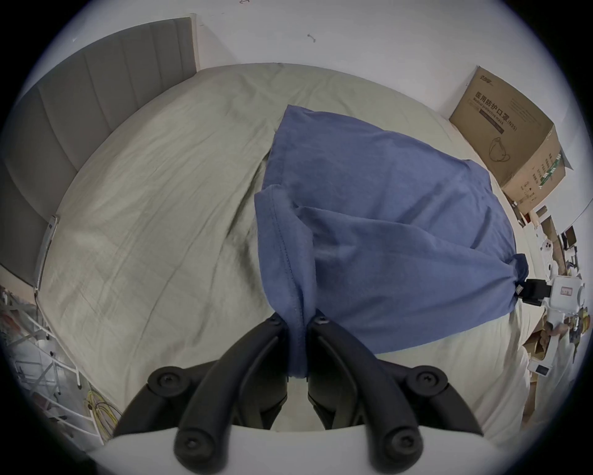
the spot at (239, 138) depth from viewpoint:
22.4 centimetres
the spot at (277, 165) or the spot at (348, 259) farther away:
the spot at (277, 165)
the spot at (187, 158) → the spot at (382, 236) length:
26.8 centimetres
camera proximity the spot at (187, 158) vs the spot at (382, 236):
the spot at (382, 236)
distance camera to the spot at (226, 242):
15.2 centimetres
the spot at (174, 115) z distance from camera:
26.3 centimetres
